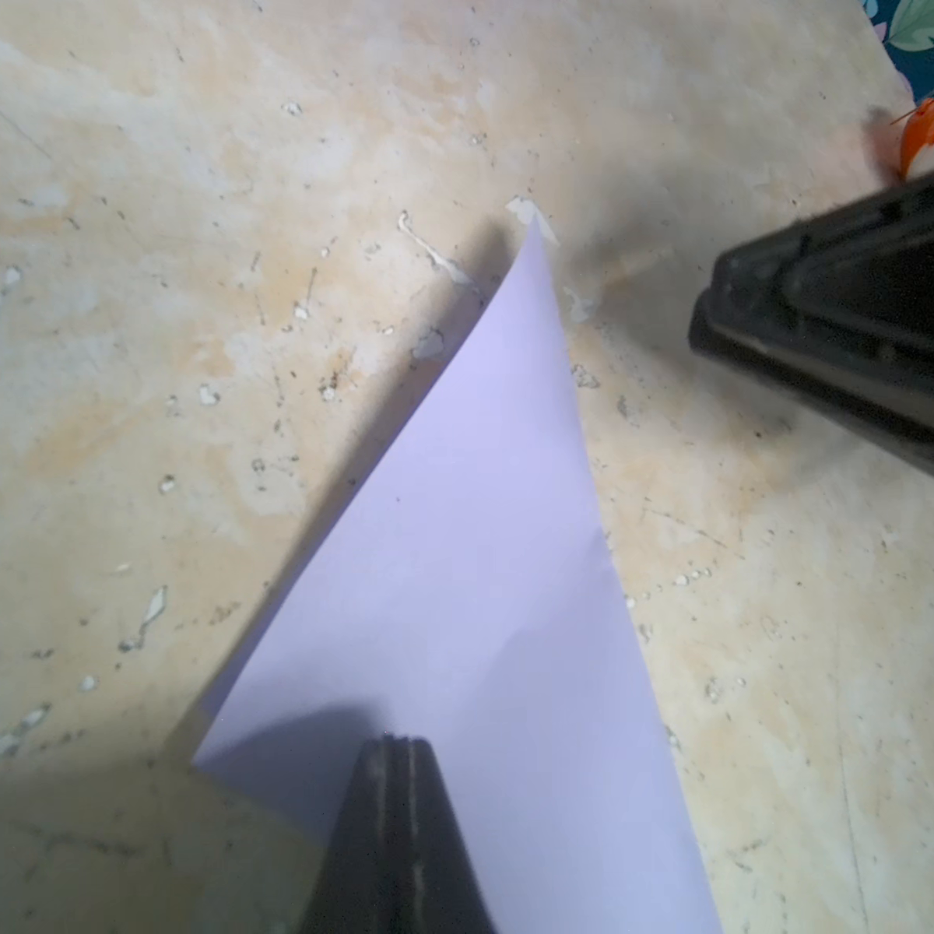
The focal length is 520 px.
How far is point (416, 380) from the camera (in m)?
0.127
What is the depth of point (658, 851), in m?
0.114
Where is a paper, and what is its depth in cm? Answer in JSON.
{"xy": [474, 567], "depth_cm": 10.5}
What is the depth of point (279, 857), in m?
0.090
